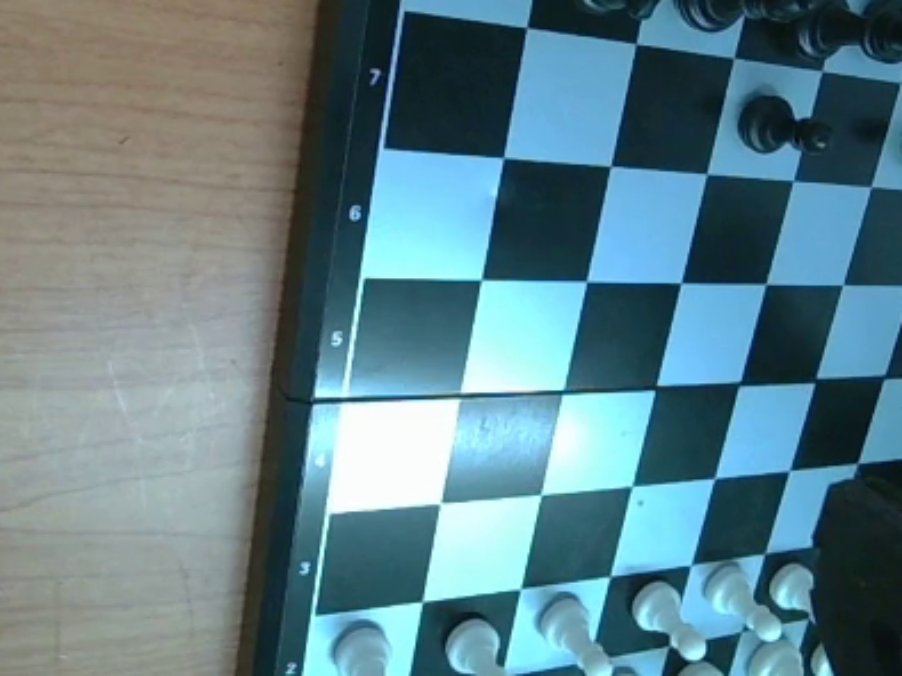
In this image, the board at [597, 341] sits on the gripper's right.
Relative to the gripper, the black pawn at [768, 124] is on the right.
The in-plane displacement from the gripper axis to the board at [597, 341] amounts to 5.3 centimetres to the right and 6.3 centimetres down.
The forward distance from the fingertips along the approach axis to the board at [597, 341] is 13.7 centimetres.
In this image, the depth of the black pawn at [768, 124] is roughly 23.6 centimetres.
